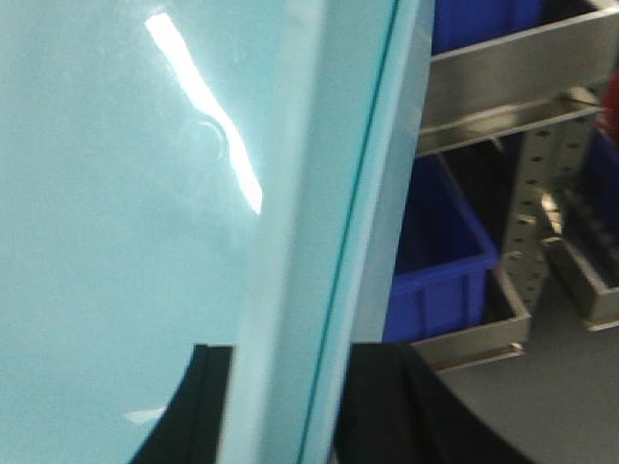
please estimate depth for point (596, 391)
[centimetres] 102.5 centimetres
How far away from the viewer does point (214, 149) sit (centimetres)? 20.8 centimetres
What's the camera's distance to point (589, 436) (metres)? 0.990 metres
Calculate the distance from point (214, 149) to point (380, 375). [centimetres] 12.9 centimetres
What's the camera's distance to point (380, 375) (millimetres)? 99 millimetres
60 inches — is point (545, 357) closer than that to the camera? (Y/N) Y
